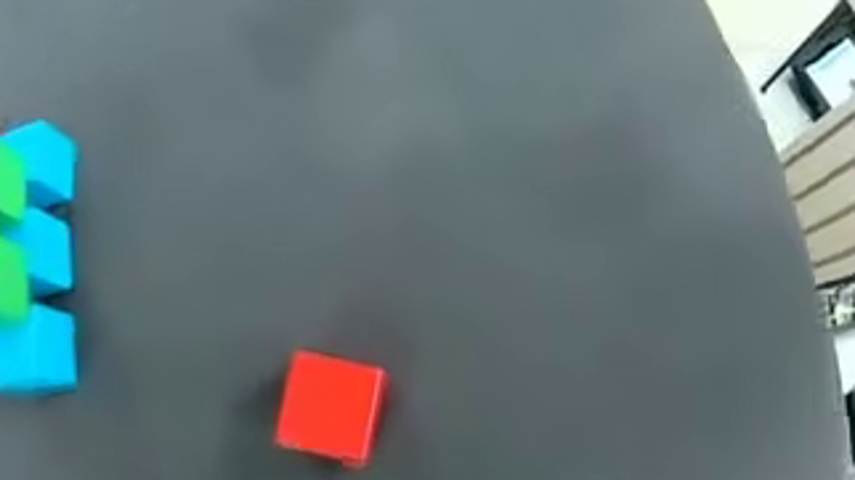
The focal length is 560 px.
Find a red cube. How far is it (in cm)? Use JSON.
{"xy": [333, 396], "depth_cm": 17.7}
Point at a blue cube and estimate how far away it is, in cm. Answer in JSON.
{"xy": [33, 354], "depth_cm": 18.7}
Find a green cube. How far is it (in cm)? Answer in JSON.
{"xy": [3, 287], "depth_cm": 17.4}
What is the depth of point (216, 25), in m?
0.244
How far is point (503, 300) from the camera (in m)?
0.209
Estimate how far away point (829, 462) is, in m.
0.182
